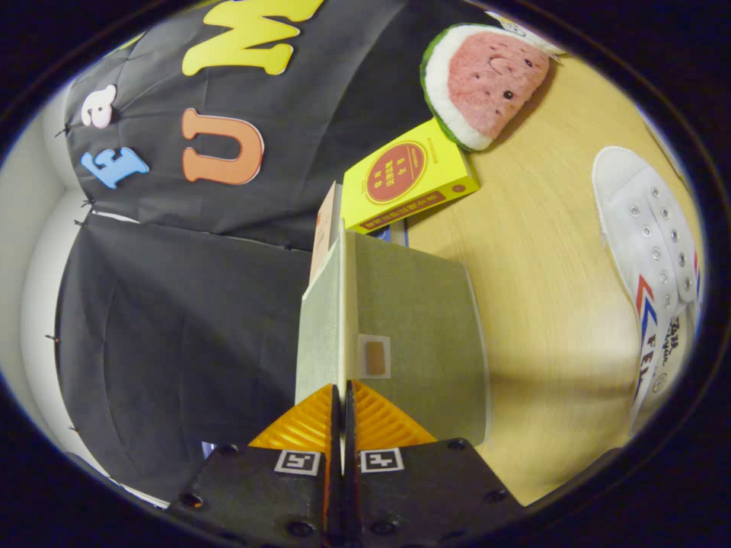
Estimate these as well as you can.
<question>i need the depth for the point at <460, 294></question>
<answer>About 25.9cm from the camera.</answer>
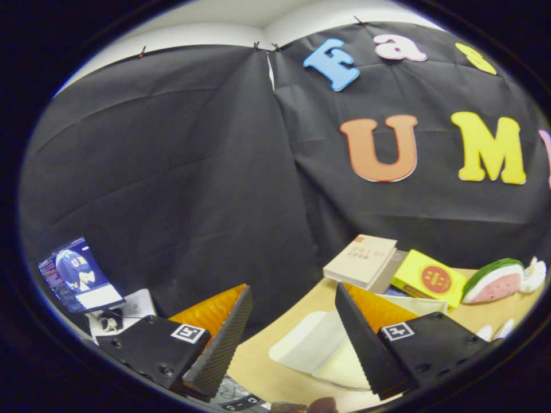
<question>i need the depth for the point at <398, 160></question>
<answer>About 58.0cm from the camera.</answer>
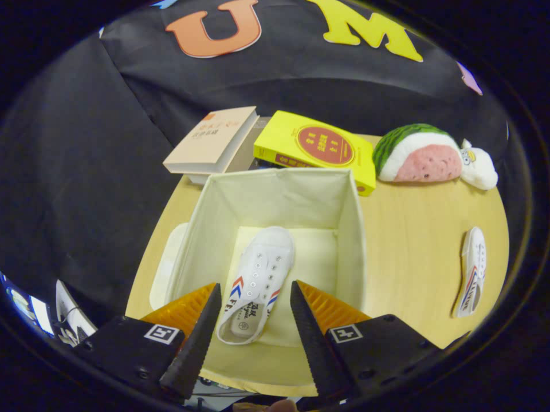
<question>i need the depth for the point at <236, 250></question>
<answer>About 31.8cm from the camera.</answer>
